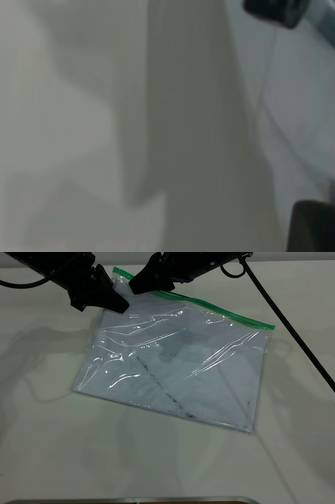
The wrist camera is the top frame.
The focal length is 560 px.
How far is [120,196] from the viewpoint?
0.769ft

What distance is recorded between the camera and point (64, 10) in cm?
26.1

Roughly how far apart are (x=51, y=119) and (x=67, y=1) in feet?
0.198

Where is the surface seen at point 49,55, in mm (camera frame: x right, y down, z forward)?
(-54, -32, 252)

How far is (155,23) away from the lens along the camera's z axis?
0.265 metres

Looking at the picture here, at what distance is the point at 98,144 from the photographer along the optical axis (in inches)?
9.52

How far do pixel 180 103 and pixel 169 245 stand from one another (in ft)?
0.209

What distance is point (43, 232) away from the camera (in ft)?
0.730

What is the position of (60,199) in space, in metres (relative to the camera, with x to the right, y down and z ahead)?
(-0.044, 0.030, 0.229)

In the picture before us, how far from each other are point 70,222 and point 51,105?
2.08 inches

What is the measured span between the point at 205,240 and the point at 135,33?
100 millimetres

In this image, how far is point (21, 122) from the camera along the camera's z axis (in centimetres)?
24.0

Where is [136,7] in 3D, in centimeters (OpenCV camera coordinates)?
(-1.5, -5.7, 26.7)

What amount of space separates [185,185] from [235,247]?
1.27 inches

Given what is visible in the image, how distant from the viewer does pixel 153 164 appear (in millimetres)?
242

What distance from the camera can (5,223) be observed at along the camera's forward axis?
0.221m

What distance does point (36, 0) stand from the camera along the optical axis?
0.261 meters

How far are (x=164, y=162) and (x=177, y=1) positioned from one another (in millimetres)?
82
